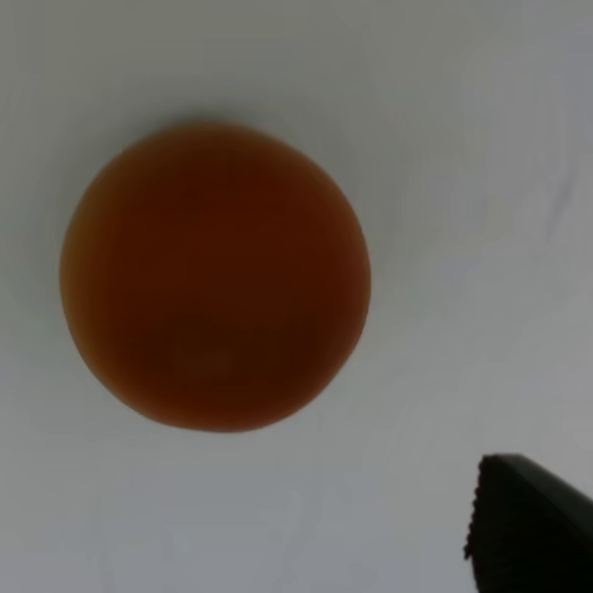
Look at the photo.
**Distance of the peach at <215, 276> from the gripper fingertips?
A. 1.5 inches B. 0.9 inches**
A

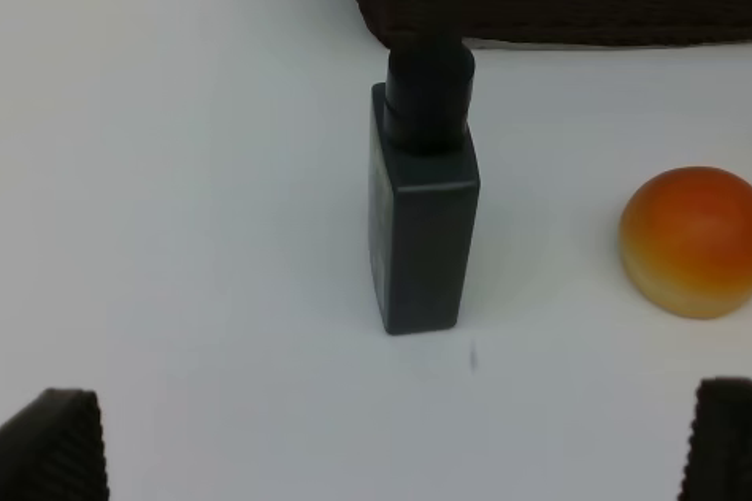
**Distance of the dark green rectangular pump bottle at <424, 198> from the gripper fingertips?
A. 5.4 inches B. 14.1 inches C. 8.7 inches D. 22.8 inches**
C

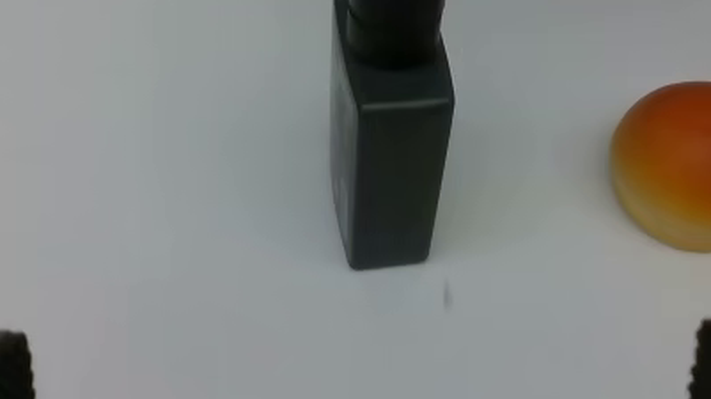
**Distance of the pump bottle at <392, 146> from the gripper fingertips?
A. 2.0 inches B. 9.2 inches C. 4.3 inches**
B

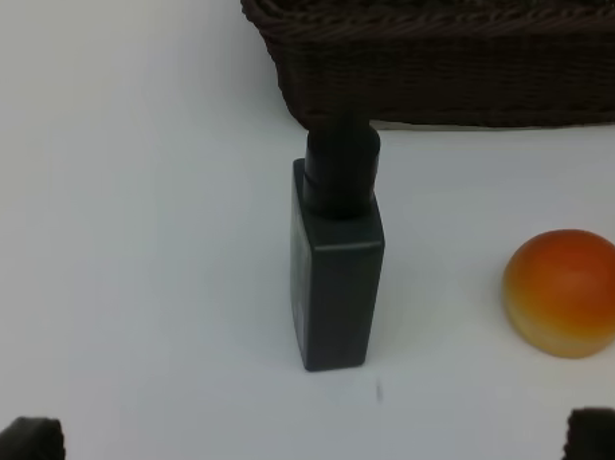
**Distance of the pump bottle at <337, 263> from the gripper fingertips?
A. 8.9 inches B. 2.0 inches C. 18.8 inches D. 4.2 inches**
A

